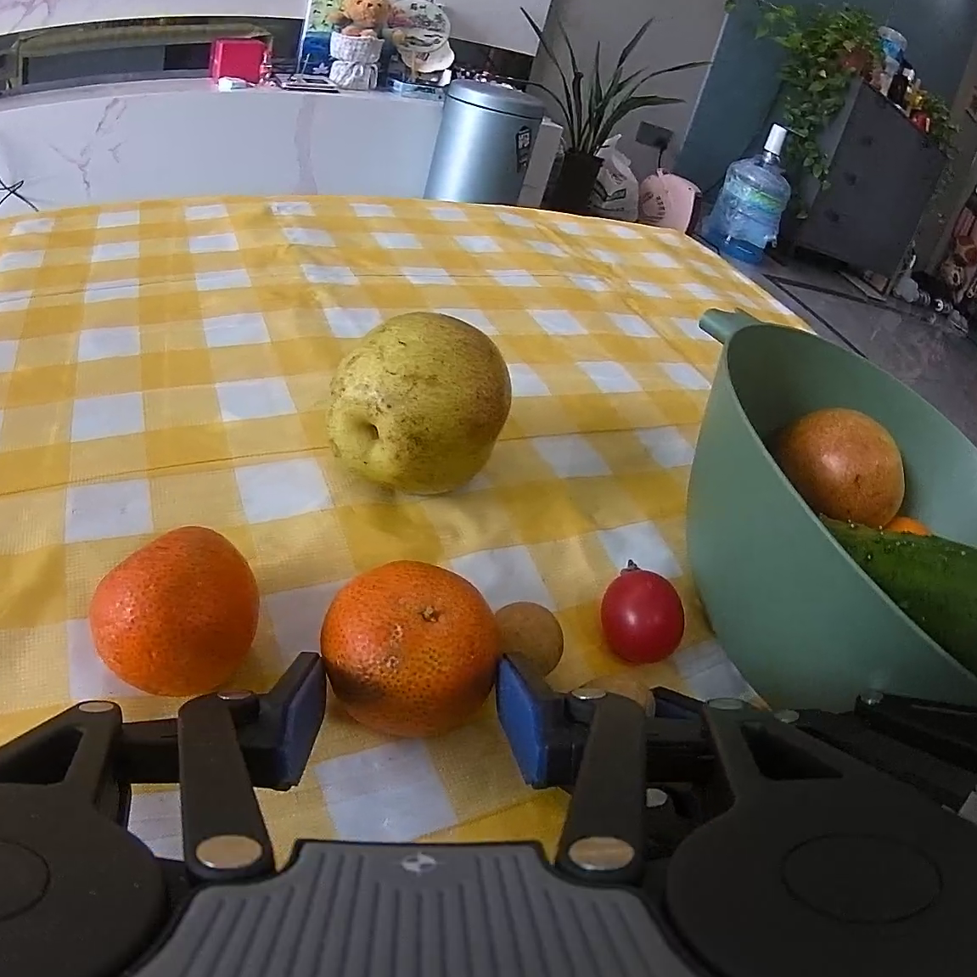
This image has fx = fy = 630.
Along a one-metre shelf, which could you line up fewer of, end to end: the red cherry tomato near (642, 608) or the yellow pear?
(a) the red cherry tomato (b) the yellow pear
b
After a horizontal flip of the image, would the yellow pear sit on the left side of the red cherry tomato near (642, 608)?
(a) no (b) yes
a
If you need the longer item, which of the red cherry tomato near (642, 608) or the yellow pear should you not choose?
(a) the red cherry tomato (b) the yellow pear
a
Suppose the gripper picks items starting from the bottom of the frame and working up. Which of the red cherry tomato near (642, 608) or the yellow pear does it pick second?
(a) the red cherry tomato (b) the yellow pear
b
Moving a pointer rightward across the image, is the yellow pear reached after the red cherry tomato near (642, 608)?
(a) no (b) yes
a
